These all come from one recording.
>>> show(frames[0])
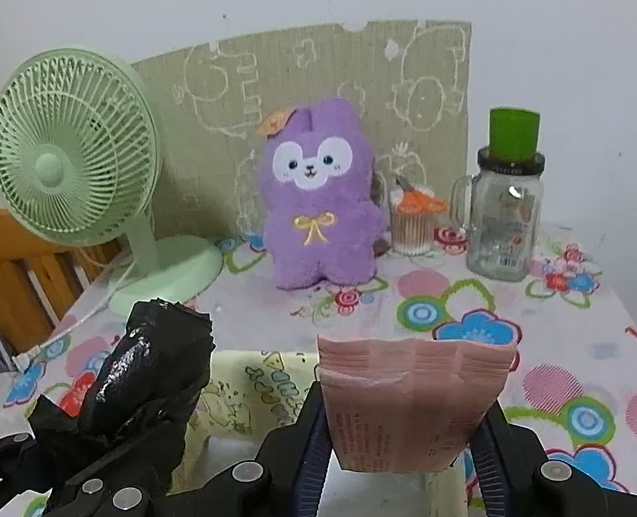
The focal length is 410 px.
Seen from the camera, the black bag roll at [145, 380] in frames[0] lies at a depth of 5 inches.
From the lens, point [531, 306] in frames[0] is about 15 inches away.
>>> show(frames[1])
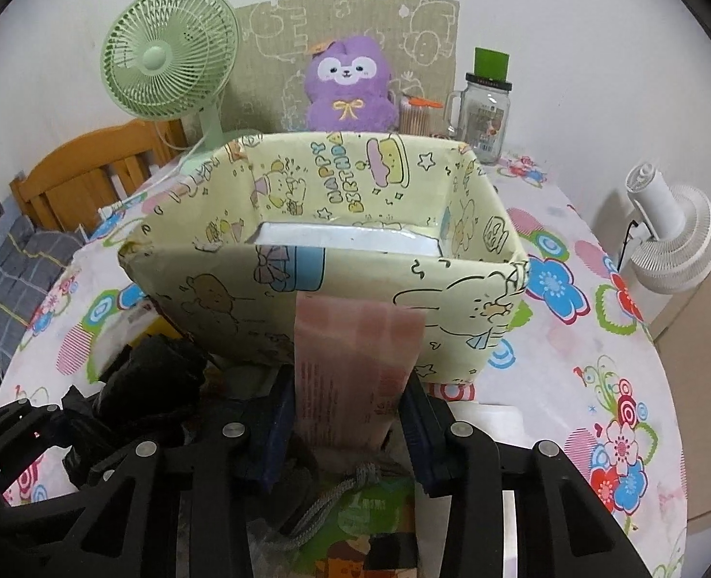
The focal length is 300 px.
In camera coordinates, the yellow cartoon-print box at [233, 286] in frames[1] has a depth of 5 inches.
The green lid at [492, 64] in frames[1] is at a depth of 12 inches.
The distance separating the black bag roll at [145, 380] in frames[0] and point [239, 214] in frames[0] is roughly 19 inches.
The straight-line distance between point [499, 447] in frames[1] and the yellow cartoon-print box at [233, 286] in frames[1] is 4 inches.
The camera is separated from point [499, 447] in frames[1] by 3 inches.
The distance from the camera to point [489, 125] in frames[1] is 14 inches.
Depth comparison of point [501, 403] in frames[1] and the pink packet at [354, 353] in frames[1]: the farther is point [501, 403] in frames[1].
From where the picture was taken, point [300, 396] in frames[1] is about 4 inches away.
